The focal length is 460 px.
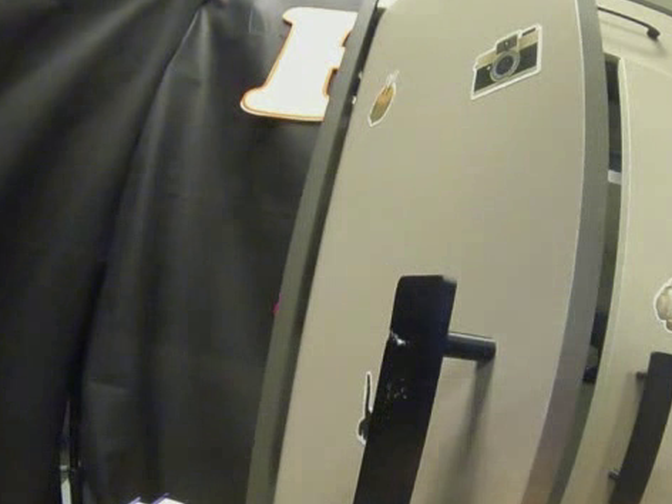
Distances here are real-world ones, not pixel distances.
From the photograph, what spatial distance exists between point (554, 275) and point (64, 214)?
63.6 centimetres

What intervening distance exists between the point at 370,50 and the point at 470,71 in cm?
20.3

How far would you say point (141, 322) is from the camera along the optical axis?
67.6 cm

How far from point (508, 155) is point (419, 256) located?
71 millimetres

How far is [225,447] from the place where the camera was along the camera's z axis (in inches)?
26.41

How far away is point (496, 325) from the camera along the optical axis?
0.500 feet

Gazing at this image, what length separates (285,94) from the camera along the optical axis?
0.745 m

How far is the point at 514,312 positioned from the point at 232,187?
649 mm

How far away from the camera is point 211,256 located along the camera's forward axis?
714 millimetres

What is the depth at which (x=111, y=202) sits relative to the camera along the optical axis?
66.5 centimetres

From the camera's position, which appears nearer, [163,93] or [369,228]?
[369,228]

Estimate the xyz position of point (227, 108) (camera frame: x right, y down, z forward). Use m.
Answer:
(-0.193, -0.294, 0.762)

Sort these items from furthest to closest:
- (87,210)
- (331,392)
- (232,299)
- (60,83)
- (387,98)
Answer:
(232,299) > (87,210) > (60,83) > (387,98) > (331,392)

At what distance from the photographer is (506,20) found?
19.9cm

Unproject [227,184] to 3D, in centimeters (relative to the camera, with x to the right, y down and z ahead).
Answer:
(-17.9, -13.1, 73.5)

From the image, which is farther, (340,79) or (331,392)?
(340,79)

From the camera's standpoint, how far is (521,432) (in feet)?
0.409

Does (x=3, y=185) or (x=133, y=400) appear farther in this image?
(x=133, y=400)

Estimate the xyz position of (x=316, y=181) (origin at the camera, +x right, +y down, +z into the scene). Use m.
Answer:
(-0.016, -0.064, 0.357)

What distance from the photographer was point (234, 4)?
83.3cm

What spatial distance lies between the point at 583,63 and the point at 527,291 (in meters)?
0.103

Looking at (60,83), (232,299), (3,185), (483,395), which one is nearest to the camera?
(483,395)

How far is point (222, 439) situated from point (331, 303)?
20.26 inches
